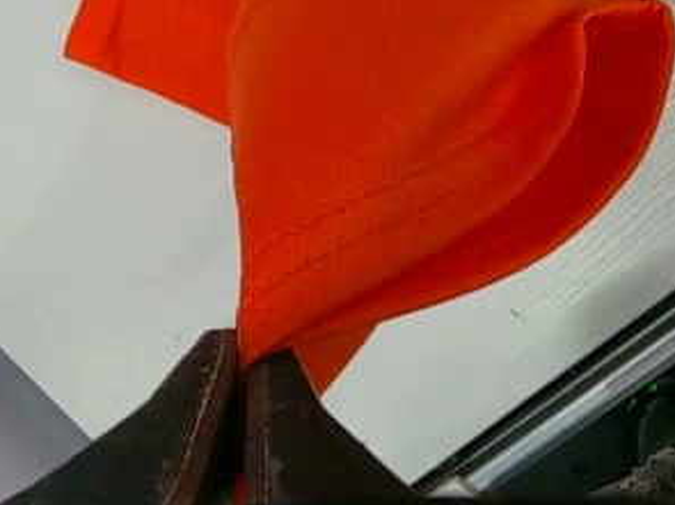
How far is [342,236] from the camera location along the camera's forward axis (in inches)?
5.61

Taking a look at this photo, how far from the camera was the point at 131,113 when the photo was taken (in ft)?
1.404

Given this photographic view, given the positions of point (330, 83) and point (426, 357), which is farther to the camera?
point (426, 357)

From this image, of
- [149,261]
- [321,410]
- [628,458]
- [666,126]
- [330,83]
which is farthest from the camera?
[149,261]

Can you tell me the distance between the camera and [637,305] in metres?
0.403

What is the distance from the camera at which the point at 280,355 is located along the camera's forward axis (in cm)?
13.2

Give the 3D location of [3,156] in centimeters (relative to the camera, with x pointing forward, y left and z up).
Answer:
(45.2, 17.3, 5.0)

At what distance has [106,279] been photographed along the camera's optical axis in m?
0.461

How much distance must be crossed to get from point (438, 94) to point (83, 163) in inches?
12.53

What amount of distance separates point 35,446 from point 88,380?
52 millimetres

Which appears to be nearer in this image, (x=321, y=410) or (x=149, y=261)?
(x=321, y=410)

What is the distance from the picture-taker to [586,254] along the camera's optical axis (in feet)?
1.314

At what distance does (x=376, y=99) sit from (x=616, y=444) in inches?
11.89

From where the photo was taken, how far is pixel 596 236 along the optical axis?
1.304ft

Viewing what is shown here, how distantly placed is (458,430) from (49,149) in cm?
24.7

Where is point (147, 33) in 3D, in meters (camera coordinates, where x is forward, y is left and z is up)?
(0.406, 0.087, 0.101)

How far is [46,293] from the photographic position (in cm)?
47.2

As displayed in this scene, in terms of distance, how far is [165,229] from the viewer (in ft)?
1.455

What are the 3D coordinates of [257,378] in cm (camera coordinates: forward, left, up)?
(12.4, 1.1, -1.7)

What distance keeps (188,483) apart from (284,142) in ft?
0.249

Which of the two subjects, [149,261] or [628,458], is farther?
[149,261]

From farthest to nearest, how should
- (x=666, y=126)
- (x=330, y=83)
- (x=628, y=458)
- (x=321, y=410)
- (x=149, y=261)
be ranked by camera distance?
(x=149, y=261) > (x=628, y=458) > (x=666, y=126) > (x=330, y=83) > (x=321, y=410)

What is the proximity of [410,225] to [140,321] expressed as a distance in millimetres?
336
